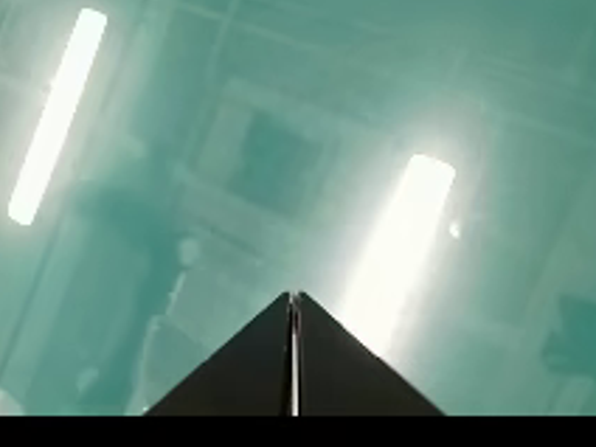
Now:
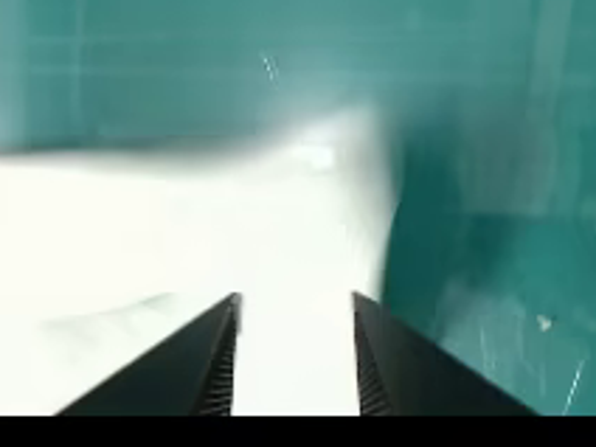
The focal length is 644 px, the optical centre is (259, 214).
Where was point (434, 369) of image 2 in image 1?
on the gripper
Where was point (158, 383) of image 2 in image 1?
on the gripper
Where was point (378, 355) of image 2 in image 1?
on the gripper
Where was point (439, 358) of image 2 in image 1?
on the gripper
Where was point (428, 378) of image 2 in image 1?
on the gripper
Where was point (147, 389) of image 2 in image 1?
on the gripper
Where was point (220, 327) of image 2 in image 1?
on the gripper
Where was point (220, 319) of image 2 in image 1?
on the gripper
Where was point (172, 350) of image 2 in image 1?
on the gripper
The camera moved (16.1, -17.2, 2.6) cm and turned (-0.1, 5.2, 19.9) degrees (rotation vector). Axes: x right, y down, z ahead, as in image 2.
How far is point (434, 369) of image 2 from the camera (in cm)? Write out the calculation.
In image 1: it moves with the camera, so can't triangulate
Depth by eye ~ 11.8 cm
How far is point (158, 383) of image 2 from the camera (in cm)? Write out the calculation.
In image 1: it moves with the camera, so can't triangulate
Depth by eye ~ 11.5 cm
